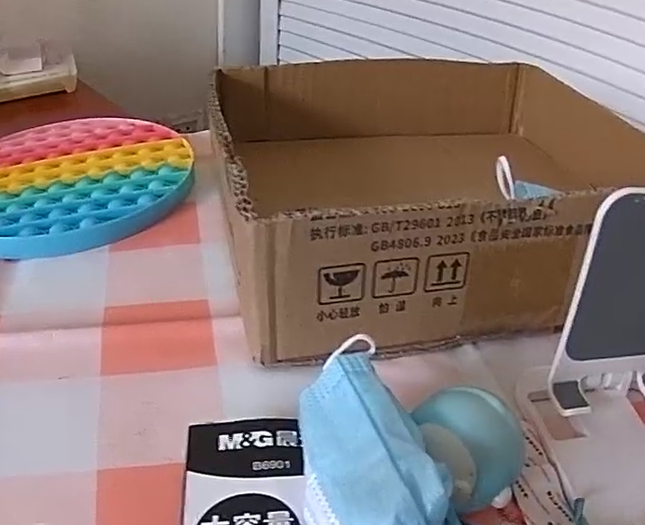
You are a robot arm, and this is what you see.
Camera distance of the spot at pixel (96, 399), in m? 0.29 m
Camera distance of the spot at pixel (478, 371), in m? 0.32 m
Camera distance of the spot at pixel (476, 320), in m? 0.33 m
